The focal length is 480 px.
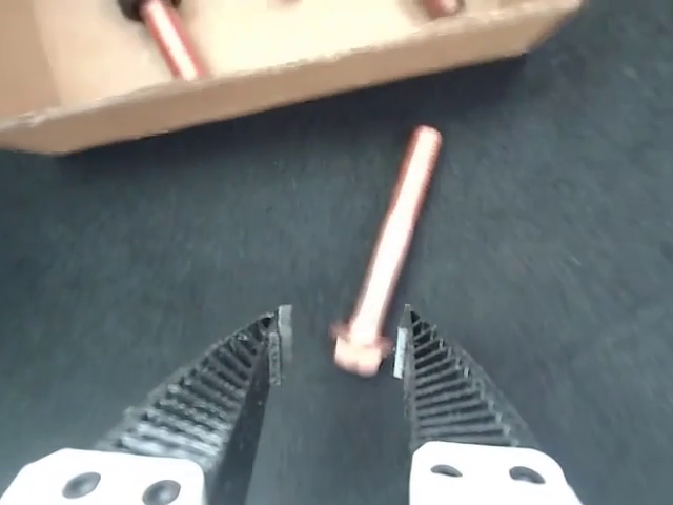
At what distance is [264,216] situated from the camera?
0.155 metres

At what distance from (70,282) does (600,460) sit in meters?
0.184

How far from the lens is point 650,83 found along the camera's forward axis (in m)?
0.145

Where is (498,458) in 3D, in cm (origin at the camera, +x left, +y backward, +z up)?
(-2.8, -7.7, -3.4)

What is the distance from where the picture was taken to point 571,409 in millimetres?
156

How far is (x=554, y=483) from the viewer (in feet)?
0.248

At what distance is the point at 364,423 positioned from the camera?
0.159m

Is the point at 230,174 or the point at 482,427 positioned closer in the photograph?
the point at 482,427

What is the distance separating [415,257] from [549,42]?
7.6 centimetres

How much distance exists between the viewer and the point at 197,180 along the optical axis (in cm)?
15.6

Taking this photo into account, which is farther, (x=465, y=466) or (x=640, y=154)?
(x=640, y=154)

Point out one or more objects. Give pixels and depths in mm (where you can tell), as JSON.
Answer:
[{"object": "cardboard box", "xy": [263, 88]}, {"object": "copper bolt", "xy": [391, 244], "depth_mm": 145}]

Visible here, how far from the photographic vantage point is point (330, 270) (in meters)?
0.154

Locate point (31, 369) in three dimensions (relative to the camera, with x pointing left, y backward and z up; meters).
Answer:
(0.099, -0.161, -0.042)

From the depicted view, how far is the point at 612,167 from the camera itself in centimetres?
14.9

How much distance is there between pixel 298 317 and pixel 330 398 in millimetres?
29

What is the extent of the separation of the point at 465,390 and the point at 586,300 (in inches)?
2.94
